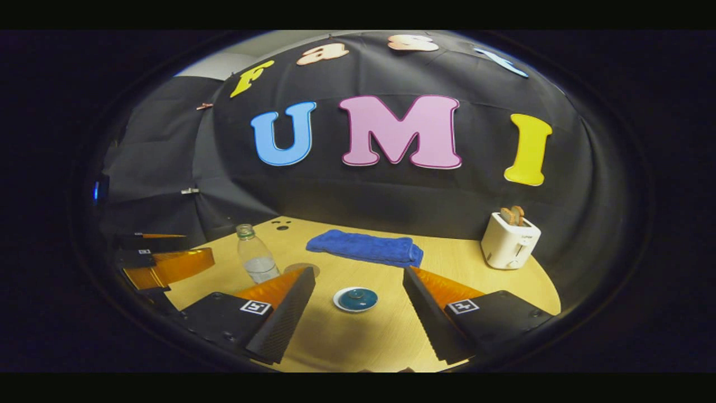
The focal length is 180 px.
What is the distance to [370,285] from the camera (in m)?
0.39

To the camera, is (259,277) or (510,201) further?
(510,201)

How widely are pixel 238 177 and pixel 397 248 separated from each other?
85.2 centimetres

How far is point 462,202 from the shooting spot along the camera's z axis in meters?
0.52

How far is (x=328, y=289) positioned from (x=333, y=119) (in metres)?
0.57

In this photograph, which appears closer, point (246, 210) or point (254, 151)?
point (254, 151)

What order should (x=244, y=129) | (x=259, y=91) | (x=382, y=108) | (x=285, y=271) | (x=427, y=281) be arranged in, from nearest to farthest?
(x=427, y=281), (x=285, y=271), (x=382, y=108), (x=259, y=91), (x=244, y=129)

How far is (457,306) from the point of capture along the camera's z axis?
0.231ft

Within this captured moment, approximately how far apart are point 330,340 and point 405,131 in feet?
1.99

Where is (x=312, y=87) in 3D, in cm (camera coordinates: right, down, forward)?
(-16.9, -49.2, 50.1)

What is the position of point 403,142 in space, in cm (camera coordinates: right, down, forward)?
(13.2, -21.8, 49.9)

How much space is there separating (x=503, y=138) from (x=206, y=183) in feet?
4.20

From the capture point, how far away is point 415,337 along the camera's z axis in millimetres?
220

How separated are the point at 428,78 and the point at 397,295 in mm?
681

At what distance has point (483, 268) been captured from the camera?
15.81 inches

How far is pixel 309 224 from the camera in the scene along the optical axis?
753mm

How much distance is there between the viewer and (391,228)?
651mm

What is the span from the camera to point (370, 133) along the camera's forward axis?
1.697ft

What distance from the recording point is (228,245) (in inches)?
20.59

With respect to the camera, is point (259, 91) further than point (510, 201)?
Yes

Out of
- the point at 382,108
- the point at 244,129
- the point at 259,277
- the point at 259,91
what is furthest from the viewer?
the point at 244,129

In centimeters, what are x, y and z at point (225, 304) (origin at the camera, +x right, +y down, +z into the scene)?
(-7.4, 6.1, 6.3)

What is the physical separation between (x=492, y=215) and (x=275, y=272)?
2.093 feet
